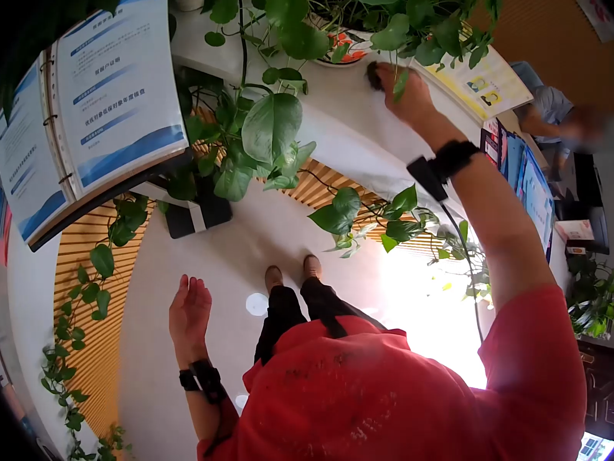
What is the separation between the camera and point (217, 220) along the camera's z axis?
3.619ft

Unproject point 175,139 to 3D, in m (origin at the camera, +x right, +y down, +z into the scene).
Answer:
(-0.195, -0.131, 0.289)

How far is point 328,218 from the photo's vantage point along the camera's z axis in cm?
64.3

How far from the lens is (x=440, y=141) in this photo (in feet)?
0.816

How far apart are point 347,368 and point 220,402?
0.720ft

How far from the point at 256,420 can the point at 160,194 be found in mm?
1165

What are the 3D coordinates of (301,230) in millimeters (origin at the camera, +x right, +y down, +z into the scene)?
(-29, 1, 1207)

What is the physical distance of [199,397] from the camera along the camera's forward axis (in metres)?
0.260

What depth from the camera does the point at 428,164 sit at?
10.87 inches

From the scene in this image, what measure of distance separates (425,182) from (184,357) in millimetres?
445

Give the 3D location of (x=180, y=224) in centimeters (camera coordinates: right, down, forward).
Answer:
(-63.0, -3.1, 105.5)

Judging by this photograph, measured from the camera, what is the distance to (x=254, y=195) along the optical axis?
114.7 cm

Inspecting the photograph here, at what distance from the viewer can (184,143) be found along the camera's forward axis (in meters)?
0.287

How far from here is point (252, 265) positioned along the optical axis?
115.7 cm

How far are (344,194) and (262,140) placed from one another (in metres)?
0.363

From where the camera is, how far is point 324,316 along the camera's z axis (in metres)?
0.408
